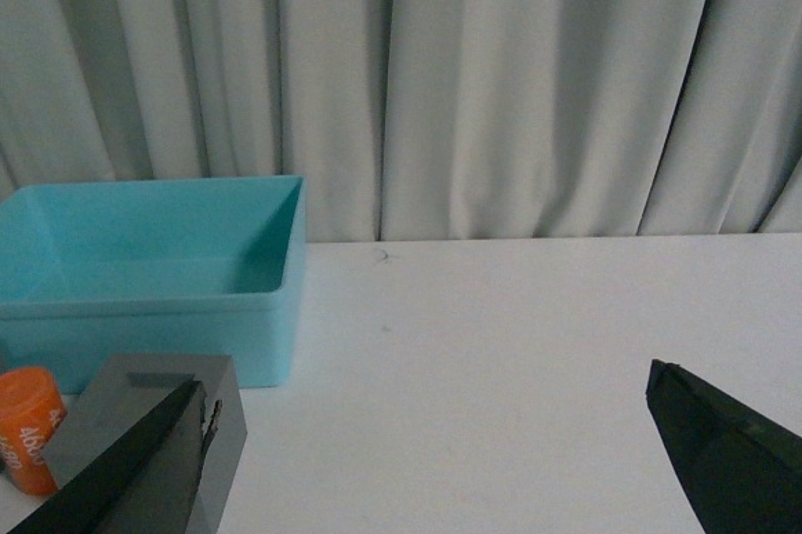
[request] how much do we shift the wrist sideways to center the fingers on the orange cylinder
A: right by 22.7 centimetres
B: left by 22.7 centimetres
[reply] B
[request] How far is the orange cylinder beyond where the jaws currently end, along the gripper axis?
A: 12.6 centimetres
B: 6.3 centimetres
C: 17.9 centimetres
D: 8.9 centimetres
[reply] C
[request] Gripper vs the orange cylinder in the camera picture: move up or move down to point straight at it?
A: up
B: down
[reply] B
